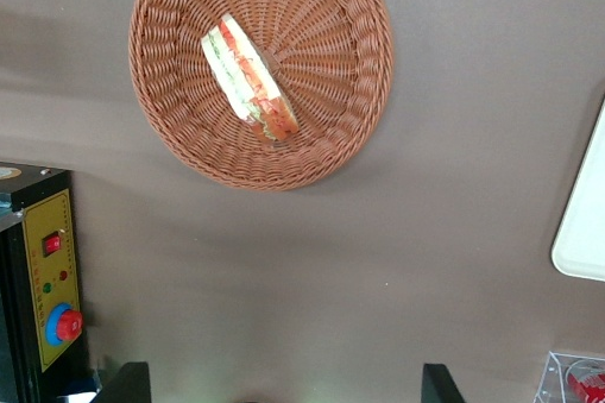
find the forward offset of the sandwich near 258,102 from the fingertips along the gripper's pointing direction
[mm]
309 mm
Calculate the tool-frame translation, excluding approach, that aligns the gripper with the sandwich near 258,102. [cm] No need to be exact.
left: 5 cm; up: 12 cm
